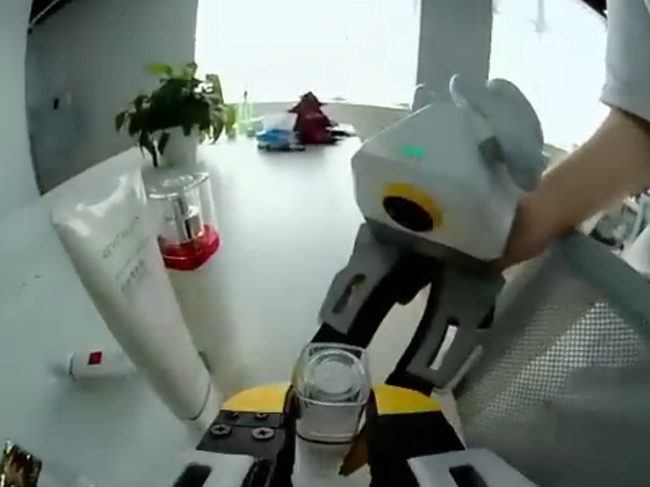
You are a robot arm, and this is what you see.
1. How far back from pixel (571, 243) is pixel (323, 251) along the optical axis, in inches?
9.5 inches
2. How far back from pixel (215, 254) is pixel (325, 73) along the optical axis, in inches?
71.7 inches
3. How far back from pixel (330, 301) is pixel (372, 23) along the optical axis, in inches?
62.2 inches
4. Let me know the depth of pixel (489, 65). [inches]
70.1 inches
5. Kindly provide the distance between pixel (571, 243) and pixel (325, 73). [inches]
89.6 inches
